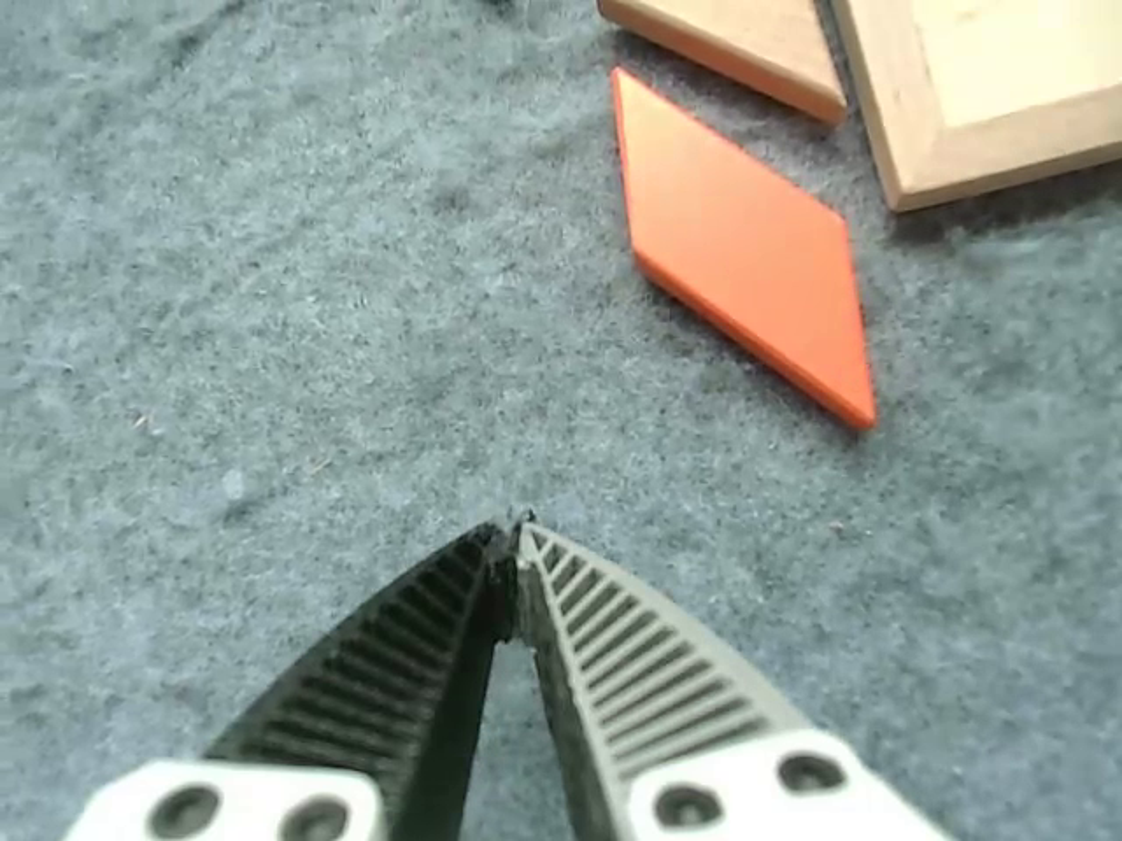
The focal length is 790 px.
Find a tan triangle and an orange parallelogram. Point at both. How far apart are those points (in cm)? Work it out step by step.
Tan triangle: at (737, 44), depth ≈ 13.4 cm
Orange parallelogram: at (747, 244), depth ≈ 13.0 cm
Offset across the image ≈ 3.5 cm
Depth offset = 13.4 − 13.0 = 0.4 cm
Straight-line distance = √(offset across the image² + depth offset²) = √(3.5² + 0.4²) = 3.5 cm
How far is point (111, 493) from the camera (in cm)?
15.6
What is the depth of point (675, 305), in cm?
14.1
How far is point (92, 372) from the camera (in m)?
0.16
